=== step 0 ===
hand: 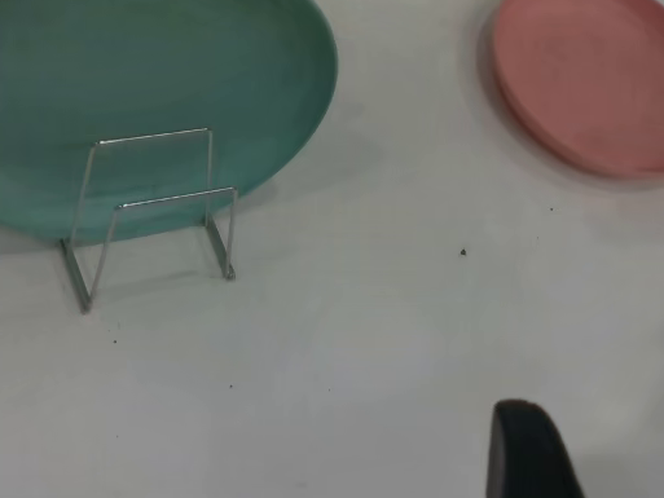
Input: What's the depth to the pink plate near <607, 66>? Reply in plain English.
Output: That's 25.0 in.
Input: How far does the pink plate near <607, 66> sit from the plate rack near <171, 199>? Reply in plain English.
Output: Close to 14.8 in.
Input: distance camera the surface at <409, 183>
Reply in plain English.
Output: It's roughly 21.2 in from the lens.
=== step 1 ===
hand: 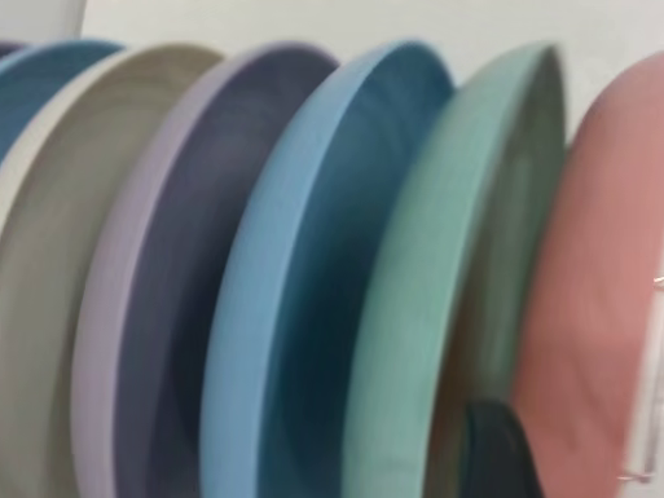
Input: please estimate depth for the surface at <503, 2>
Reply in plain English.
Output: About 14.8 in.
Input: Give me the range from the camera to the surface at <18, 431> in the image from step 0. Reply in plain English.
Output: About 15.8 in from the camera.
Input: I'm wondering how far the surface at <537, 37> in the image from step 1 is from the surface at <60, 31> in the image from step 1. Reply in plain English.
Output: They're about 10.5 in apart.
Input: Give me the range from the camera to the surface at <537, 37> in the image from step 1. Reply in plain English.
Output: Looks like 14.5 in.
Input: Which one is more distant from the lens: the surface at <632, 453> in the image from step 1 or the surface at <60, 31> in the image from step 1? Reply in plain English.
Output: That would be the surface at <60, 31> in the image from step 1.
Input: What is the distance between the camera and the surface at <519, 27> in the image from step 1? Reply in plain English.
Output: Around 14.7 in.
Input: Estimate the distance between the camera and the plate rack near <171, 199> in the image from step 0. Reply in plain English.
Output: I'd say 18.0 in.
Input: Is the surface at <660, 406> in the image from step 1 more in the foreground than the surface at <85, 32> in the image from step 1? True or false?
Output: true
